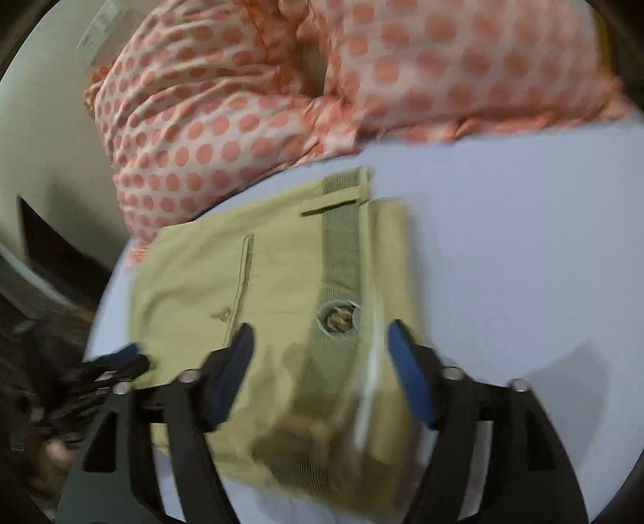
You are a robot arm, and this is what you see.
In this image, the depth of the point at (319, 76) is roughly 31.0 centimetres.
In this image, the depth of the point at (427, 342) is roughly 12.7 centimetres.
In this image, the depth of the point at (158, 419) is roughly 5.9 centimetres.
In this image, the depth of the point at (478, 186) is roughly 16.1 centimetres.
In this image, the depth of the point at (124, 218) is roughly 37.7 centimetres.
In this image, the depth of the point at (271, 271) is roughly 17.7 centimetres.
